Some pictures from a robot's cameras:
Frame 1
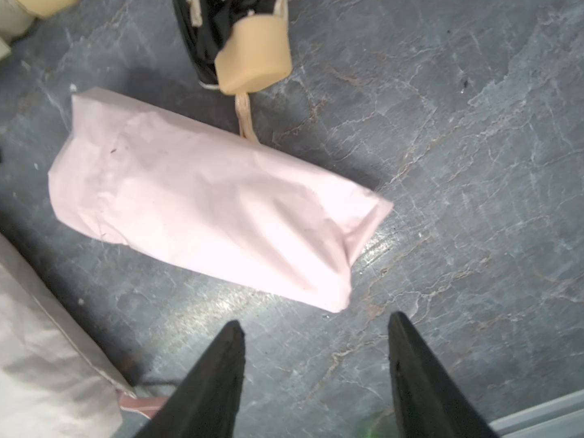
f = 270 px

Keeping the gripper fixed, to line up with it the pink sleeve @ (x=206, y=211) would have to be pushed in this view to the right.
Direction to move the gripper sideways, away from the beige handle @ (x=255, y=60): right.
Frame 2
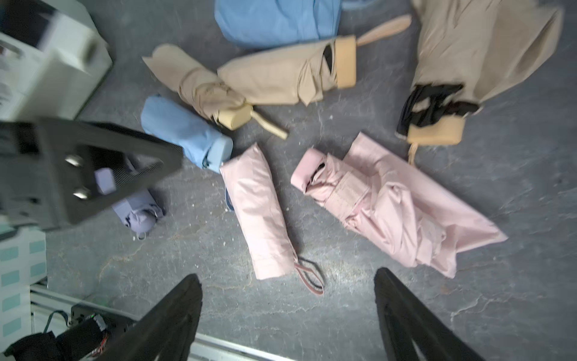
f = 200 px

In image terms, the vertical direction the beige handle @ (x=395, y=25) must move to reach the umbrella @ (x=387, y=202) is down.
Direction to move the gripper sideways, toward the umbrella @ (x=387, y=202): right.
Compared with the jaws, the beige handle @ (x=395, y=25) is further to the right in the image.
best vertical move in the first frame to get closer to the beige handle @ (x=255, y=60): up
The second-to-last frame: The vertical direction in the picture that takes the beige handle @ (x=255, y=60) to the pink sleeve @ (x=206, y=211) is down.
